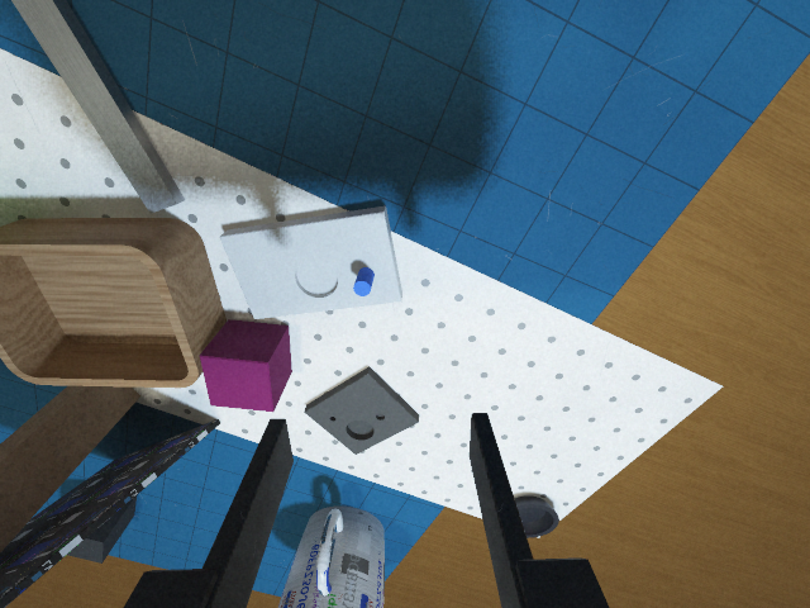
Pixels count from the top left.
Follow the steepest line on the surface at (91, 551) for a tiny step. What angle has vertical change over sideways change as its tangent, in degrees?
0

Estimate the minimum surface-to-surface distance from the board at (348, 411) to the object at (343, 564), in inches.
2

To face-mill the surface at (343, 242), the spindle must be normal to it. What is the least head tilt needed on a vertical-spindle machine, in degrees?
0

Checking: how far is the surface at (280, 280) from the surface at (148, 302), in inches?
4

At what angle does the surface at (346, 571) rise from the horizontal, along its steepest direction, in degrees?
87

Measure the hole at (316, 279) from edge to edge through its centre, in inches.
1

